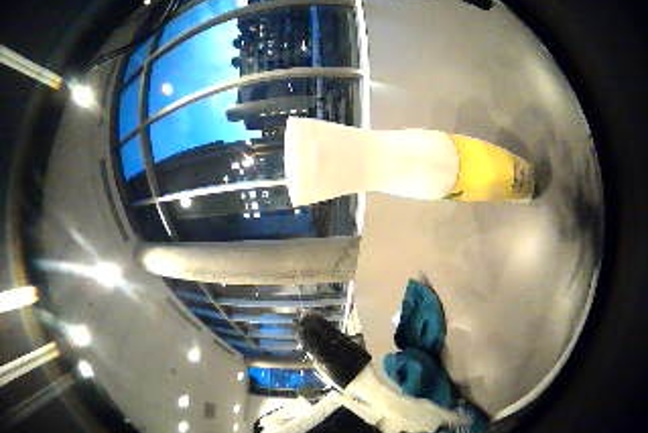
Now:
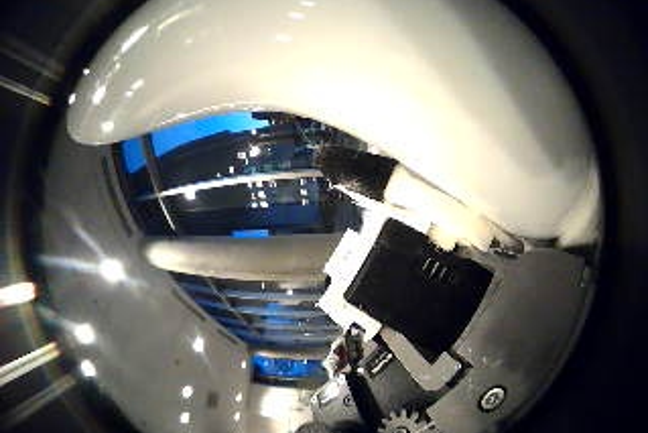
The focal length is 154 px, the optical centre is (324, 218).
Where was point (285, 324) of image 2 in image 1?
[281, 333]
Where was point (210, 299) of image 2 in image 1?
[205, 308]
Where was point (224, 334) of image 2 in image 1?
[220, 344]
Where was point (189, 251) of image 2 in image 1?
[186, 255]
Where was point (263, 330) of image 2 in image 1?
[259, 340]
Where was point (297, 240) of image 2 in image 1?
[294, 244]
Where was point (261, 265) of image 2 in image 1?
[259, 269]
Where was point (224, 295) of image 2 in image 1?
[219, 304]
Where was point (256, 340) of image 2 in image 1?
[253, 350]
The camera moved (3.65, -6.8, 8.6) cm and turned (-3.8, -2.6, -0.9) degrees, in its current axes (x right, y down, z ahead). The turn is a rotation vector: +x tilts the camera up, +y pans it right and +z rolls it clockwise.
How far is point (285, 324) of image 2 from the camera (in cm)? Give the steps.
Match in image 1: (281, 333)
Lens distortion: too large to triangulate
Estimated depth ≈ 427.7 cm
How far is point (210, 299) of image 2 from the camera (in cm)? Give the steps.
Match in image 1: (205, 308)
Lens distortion: too large to triangulate
Estimated depth ≈ 331.5 cm
